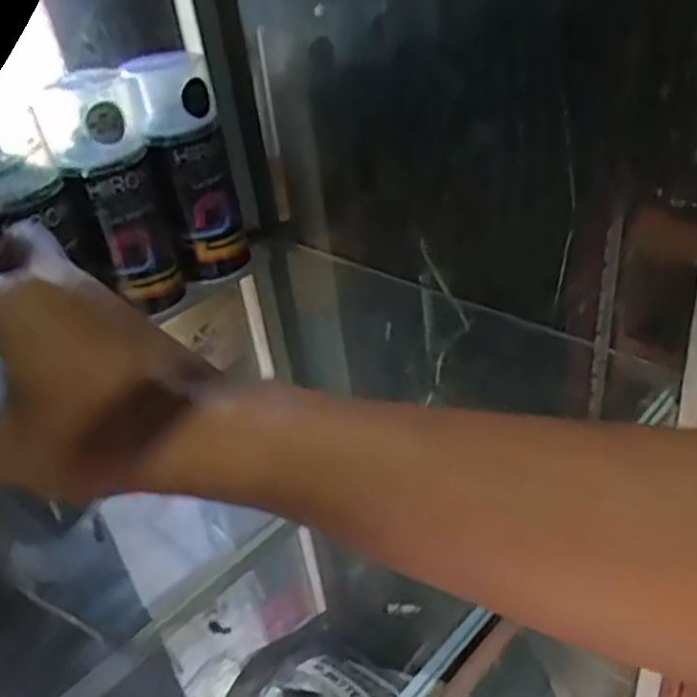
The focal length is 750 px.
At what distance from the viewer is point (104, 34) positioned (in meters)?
0.547

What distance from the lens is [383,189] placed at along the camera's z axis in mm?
771

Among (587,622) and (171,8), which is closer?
(587,622)

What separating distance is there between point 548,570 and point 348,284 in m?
0.577

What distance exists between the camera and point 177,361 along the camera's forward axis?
0.861 ft

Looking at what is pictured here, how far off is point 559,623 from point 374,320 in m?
0.587

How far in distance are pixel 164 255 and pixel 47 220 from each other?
3.85 inches

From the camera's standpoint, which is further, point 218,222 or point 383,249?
point 383,249

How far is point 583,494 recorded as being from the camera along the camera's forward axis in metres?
0.226

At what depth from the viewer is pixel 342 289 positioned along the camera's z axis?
79.6 centimetres

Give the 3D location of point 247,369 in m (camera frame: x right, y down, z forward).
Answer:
(-0.101, 0.021, 0.756)

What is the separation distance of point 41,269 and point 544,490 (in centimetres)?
20.6

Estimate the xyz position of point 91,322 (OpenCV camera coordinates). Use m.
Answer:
(-0.089, -0.009, 0.263)

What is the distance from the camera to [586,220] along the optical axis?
1.195 meters

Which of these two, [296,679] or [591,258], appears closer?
[296,679]

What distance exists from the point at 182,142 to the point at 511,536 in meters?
0.422

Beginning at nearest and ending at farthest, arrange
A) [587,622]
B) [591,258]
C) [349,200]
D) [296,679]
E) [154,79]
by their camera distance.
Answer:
[587,622] < [154,79] < [349,200] < [296,679] < [591,258]

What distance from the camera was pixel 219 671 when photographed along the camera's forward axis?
5.529 feet

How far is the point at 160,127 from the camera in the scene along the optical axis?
22.03 inches

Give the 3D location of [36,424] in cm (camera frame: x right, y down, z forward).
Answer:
(-10.2, 2.5, 24.8)

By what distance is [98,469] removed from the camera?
0.802 ft

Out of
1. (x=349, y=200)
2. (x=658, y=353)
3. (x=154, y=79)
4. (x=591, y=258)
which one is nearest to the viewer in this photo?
(x=154, y=79)

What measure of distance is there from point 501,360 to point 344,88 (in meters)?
0.346
